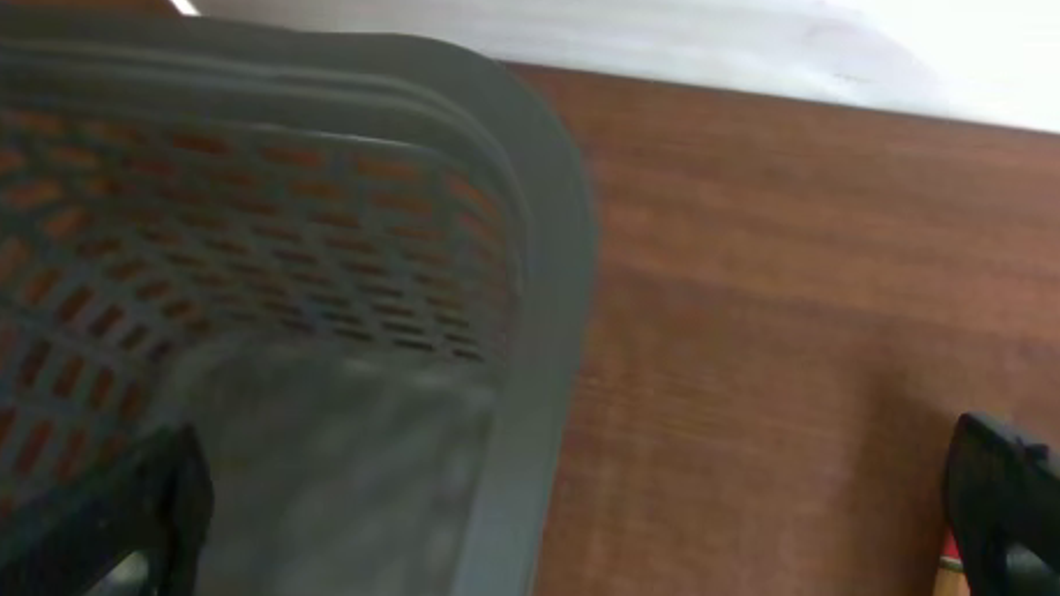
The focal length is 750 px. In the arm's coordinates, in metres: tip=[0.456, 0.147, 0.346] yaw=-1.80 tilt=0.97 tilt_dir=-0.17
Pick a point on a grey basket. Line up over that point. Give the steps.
Grey basket: at (222, 225)
Spot straight below the gripper: (631, 579)
Error right in the picture ≈ -0.171 m
Error up in the picture ≈ 0.129 m
Picture right, in the arm's axes = (cos(yaw), sin(yaw)) = (cos(-1.80), sin(-1.80)) = (-0.227, -0.974)
Picture up, in the arm's axes = (-sin(yaw), cos(yaw)) = (0.974, -0.227)
Move = error right × picture right + error up × picture up = -0.171 × (-0.227, -0.974) + 0.129 × (0.974, -0.227) = (0.164, 0.137) m
Goal = tip + move = (0.456, 0.147) + (0.164, 0.137) = (0.620, 0.284) m
Length of the move = √(0.164² + 0.137²) = 0.214 m
Already lined up (within 0.02 m)? 0.214 ≥ 0.02, so no
